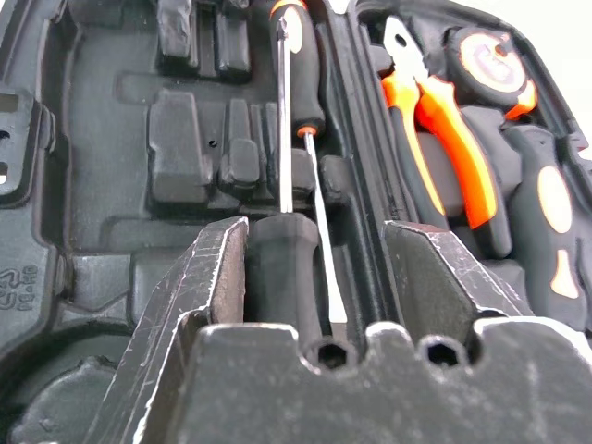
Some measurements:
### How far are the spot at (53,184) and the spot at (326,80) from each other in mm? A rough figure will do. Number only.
127

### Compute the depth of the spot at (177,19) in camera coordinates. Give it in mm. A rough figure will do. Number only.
167

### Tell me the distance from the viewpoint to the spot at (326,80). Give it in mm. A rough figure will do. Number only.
181

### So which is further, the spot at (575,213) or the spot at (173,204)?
spot at (575,213)

